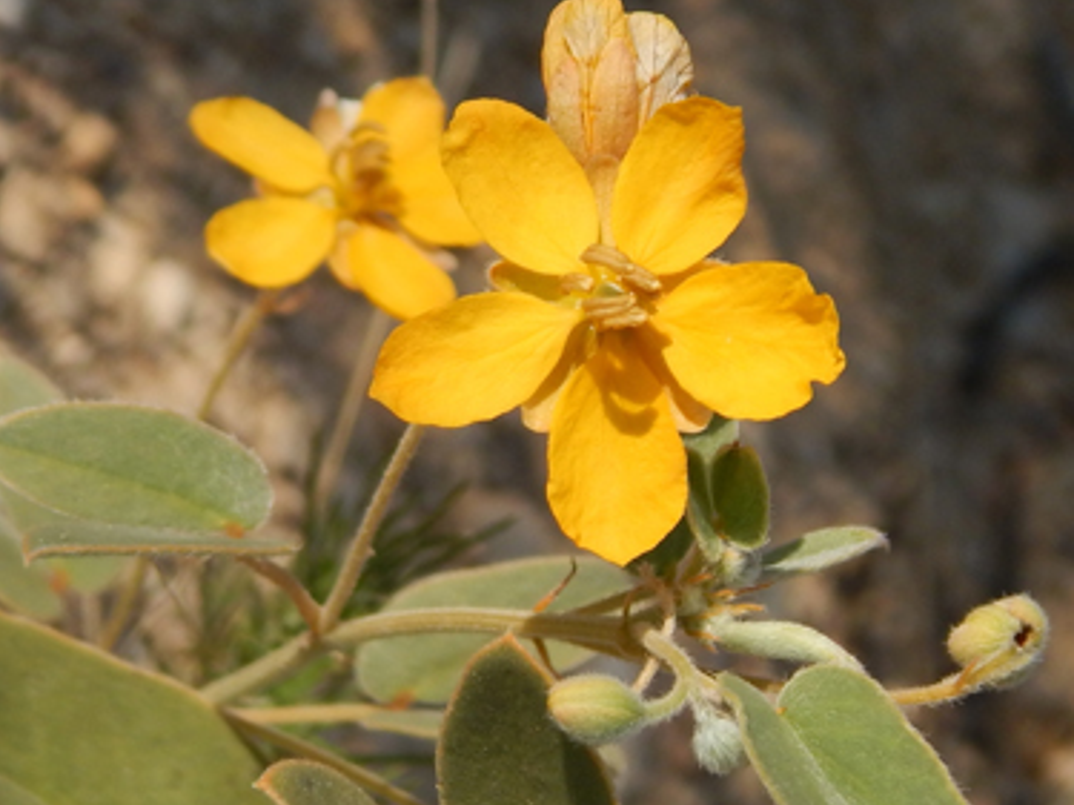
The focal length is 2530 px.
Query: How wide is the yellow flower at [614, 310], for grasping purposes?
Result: The yellow flower at [614, 310]: about 2.5 cm.
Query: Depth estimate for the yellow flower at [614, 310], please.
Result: 14.1 cm or so.
